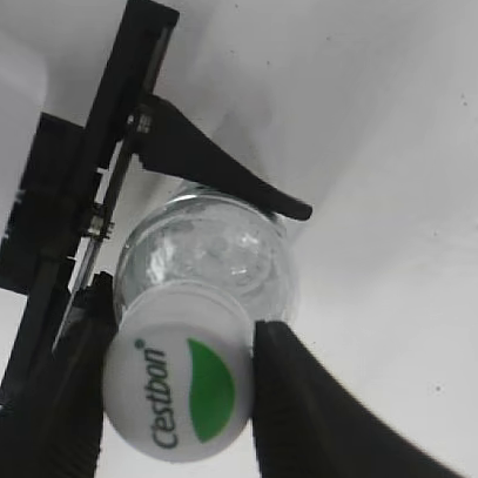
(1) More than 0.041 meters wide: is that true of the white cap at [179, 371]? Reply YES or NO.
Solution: NO
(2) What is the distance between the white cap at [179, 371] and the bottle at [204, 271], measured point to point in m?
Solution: 0.061 meters
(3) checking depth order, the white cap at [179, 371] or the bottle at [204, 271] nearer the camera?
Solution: the white cap
